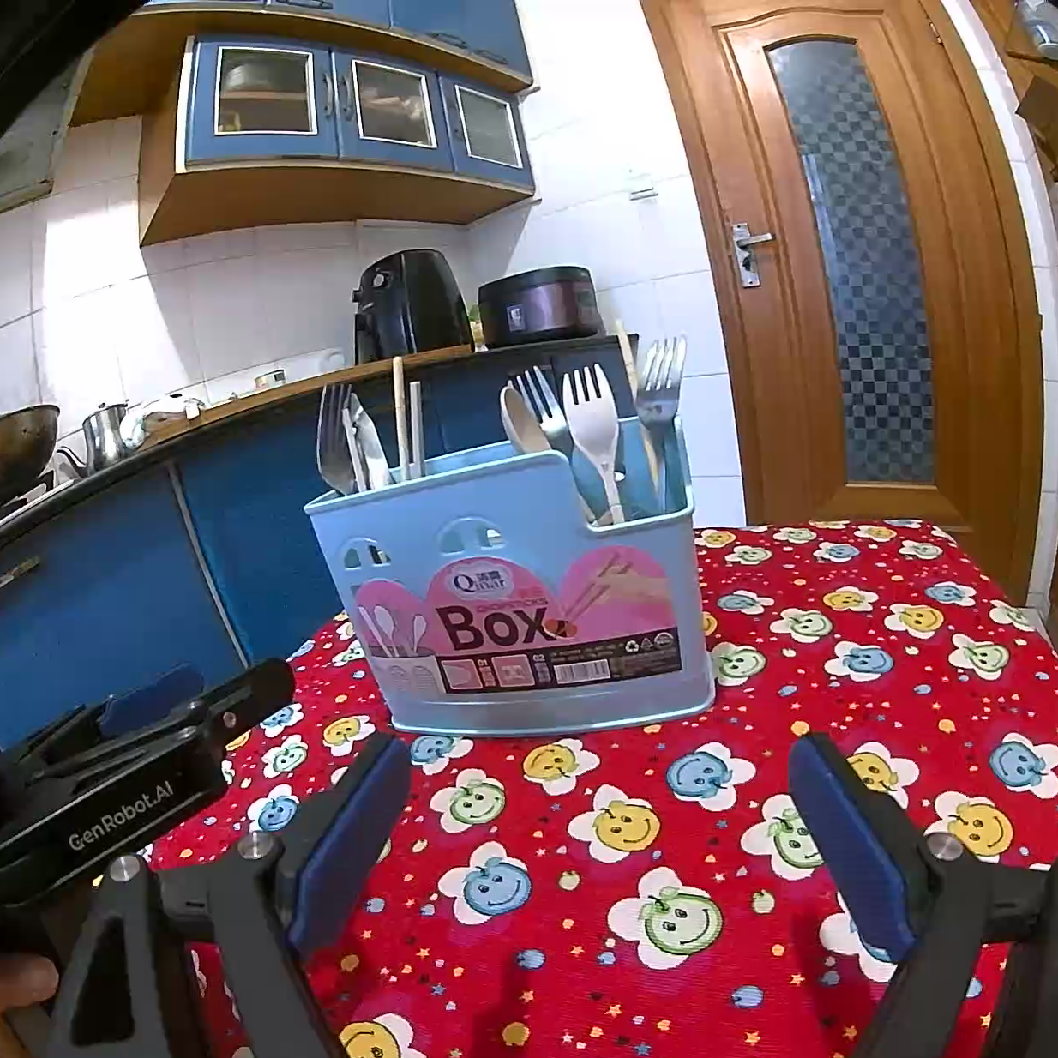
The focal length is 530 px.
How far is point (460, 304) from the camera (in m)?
1.065
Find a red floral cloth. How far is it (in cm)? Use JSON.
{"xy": [498, 969], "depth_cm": 14.9}
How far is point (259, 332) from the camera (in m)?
0.941
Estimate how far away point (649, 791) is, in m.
0.220
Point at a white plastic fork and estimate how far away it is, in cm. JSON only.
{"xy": [588, 400], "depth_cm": 26.1}
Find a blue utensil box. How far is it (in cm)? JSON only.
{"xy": [498, 613], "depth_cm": 24.0}
